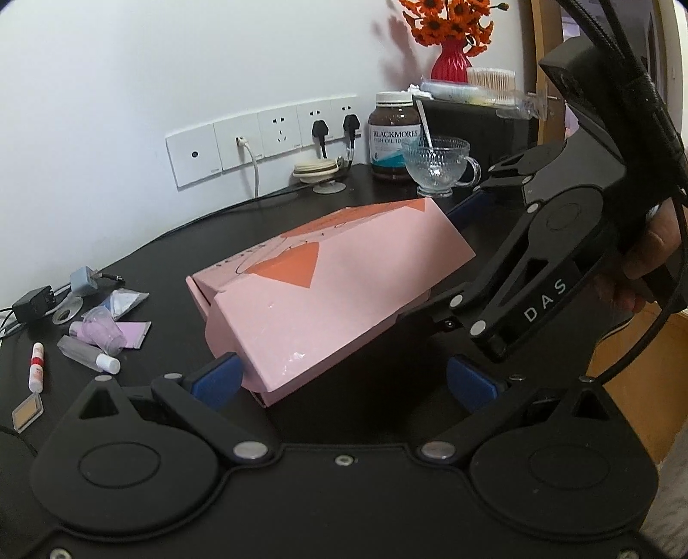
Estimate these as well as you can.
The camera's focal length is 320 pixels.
Let me know the depth of point column 373, row 409. Answer in a sentence.
Answer: In camera coordinates, point column 373, row 409 has a depth of 19.9cm.
Given 20cm, is point column 491, row 434 nearer the camera than that? Reply YES or NO.
Answer: YES
Is the camera closer to point column 417, row 526 than to point column 118, row 119? Reply YES or NO.
Answer: YES
Where along the depth axis is point column 496, row 420, counting from the camera? Answer in a sentence.
Answer: The depth of point column 496, row 420 is 6.7cm.
Point column 496, row 420 is how far from point column 373, row 409? Answer in a sentence.
Answer: distance from point column 373, row 409 to point column 496, row 420 is roughly 14.3cm
Tell me how far into the scene point column 182, row 403 sits, measured from the camera. Answer in a sentence.
Answer: The estimated depth of point column 182, row 403 from the camera is 7.4cm.
